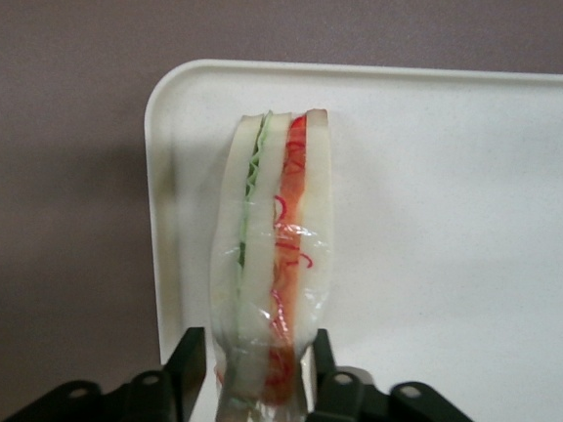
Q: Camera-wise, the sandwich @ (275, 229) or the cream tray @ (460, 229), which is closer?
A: Should be the sandwich.
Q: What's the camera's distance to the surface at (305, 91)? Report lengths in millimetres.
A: It's about 206 millimetres away.
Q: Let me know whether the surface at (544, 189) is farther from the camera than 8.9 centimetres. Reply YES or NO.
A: YES
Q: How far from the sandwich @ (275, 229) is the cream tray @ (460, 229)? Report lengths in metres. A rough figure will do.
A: Somewhere around 0.14 metres.
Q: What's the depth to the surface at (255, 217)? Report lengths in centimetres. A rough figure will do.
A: Maybe 15 centimetres.
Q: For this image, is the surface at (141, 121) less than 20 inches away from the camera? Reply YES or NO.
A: YES
